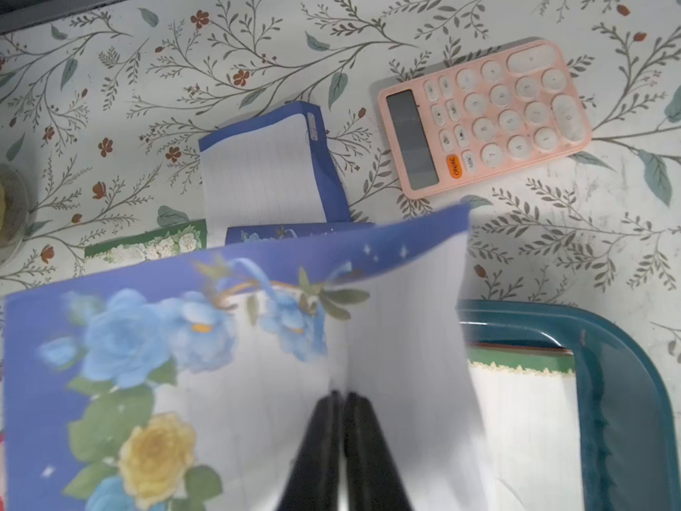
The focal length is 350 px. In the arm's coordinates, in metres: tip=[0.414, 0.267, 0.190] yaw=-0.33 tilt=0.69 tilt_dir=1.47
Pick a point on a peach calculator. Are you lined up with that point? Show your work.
Peach calculator: pixel (482, 119)
Where the gripper would land if lowered vertically: (348, 417)
Error right in the image ≈ 0.071 m
Error up in the image ≈ 0.149 m
Image right, in the arm's axes = (cos(yaw), sin(yaw)) = (cos(-0.33), sin(-0.33)) = (0.946, -0.324)
Image up, in the arm's axes = (-sin(yaw), cos(yaw)) = (0.324, 0.946)
Move = error right · image right + error up · image up = 0.071 · (0.946, -0.324) + 0.149 · (0.324, 0.946) = (0.115, 0.118) m
New position = tip + move = (0.414, 0.267) + (0.115, 0.118) = (0.529, 0.385) m
Distance to move = √(0.115² + 0.118²) = 0.165 m
Lined up (within 0.02 m)? 0.165 ≥ 0.02, so no
